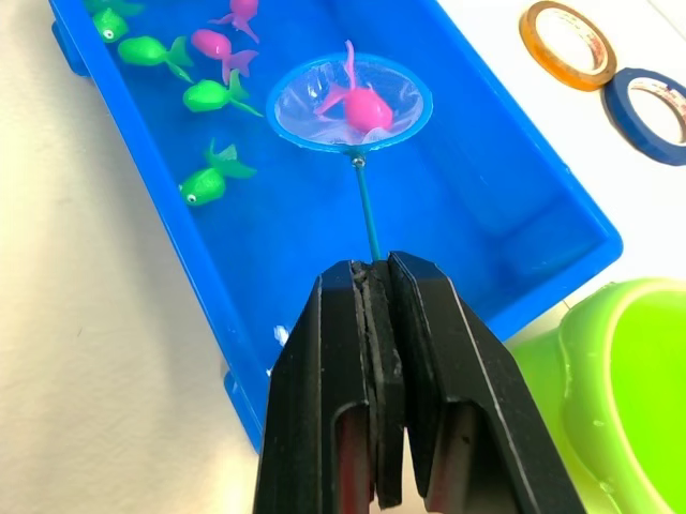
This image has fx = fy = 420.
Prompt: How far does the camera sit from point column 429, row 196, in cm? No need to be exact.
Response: Approximately 27cm

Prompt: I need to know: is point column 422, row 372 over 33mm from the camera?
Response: Yes

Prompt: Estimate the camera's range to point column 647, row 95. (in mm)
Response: Approximately 441mm

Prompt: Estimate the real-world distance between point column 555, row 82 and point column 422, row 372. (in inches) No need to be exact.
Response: Approximately 17in

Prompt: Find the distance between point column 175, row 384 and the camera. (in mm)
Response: Approximately 206mm

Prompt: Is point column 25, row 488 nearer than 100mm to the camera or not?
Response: No

